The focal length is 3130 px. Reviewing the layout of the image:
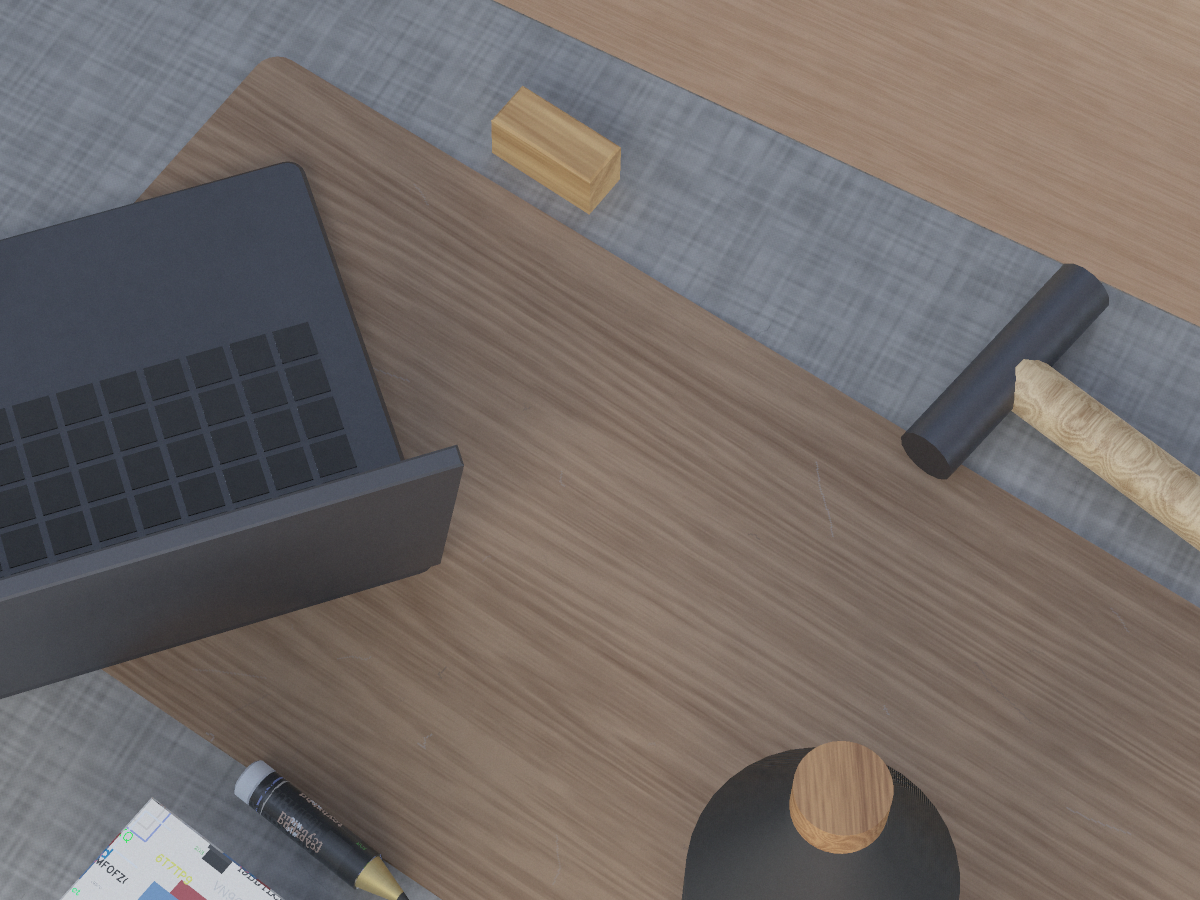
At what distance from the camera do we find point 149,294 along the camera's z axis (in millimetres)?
1350

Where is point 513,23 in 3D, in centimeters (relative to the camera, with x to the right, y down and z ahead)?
(-4.0, -19.5, 143.4)

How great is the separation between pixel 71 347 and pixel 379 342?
0.131 m

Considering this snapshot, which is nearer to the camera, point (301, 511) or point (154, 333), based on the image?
point (301, 511)

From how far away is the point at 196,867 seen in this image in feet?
3.396

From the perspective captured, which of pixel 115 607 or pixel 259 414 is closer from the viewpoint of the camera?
pixel 115 607

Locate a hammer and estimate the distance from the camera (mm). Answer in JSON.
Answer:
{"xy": [1054, 407], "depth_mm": 1317}

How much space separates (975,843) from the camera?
1.254 m

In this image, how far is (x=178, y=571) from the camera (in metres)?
1.139

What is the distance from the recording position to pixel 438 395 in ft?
4.406

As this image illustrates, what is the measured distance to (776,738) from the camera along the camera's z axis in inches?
50.14

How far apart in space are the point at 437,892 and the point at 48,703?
180 mm

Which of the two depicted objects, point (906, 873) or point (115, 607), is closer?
point (906, 873)

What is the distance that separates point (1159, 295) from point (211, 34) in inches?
29.47

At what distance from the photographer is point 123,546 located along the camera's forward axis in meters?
1.098

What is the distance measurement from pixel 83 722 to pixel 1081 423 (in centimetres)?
43.1

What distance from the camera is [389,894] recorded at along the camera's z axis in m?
1.229

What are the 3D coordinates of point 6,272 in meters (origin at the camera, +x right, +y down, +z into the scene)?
(-0.256, -0.077, 1.354)

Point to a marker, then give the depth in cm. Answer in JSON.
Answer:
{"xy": [316, 831], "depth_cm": 123.5}
